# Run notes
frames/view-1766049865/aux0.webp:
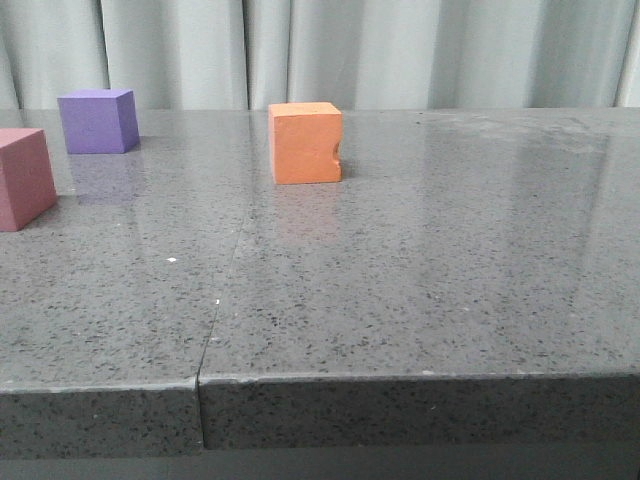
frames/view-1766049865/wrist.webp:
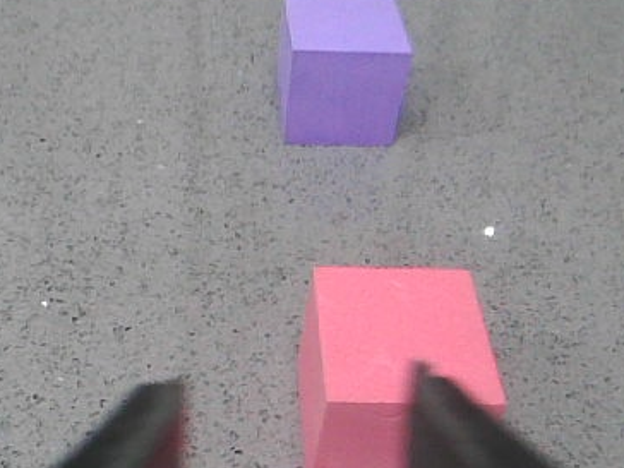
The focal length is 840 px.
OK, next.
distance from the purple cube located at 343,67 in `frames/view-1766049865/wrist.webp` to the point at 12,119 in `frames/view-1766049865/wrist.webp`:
180 mm
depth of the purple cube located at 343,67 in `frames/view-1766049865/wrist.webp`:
427 mm
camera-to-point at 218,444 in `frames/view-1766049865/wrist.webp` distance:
322 mm
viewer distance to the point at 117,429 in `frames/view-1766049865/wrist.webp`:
97 mm
